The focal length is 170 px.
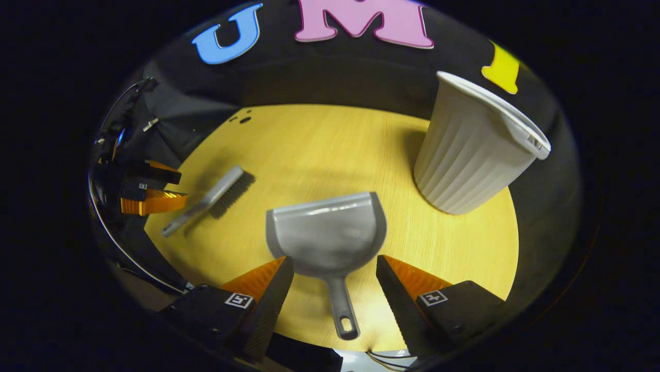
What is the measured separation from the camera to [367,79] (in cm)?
36.9

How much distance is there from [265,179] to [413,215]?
0.329 m

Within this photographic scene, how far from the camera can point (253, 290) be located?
8.1 cm

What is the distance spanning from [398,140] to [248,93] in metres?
0.571

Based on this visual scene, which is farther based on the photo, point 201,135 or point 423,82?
point 201,135

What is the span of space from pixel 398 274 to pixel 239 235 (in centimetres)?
30.3

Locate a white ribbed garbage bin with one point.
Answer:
[472,150]

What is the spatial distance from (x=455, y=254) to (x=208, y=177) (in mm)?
648

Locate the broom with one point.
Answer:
[214,199]

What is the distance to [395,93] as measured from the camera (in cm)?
38.8

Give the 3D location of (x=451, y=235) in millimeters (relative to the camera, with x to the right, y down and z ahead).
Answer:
(232, 100, 245)

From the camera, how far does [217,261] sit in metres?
0.257

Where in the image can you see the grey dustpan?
(327, 235)

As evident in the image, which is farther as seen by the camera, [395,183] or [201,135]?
[201,135]

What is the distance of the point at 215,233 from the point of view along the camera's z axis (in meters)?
0.292

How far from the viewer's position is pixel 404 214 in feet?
0.932

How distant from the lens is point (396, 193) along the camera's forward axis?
0.310 m

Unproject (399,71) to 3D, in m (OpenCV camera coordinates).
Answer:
(0.184, -0.361, 0.304)

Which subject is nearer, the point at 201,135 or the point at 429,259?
the point at 429,259

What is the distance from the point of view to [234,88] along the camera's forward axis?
1.402 feet
